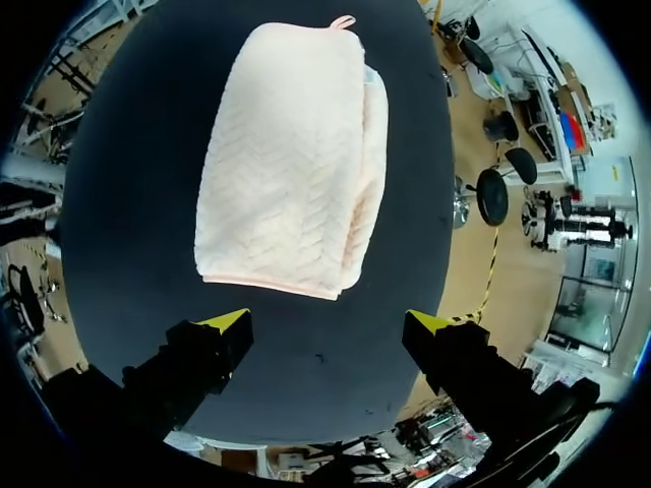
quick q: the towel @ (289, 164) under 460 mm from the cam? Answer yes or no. yes
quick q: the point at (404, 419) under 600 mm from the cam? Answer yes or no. no
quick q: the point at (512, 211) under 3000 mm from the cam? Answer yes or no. yes
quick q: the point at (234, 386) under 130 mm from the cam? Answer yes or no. no
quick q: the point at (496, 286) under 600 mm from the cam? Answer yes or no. no
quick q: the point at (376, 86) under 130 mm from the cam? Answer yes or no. no
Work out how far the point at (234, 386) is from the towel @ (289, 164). around 315 mm
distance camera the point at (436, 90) around 286 mm
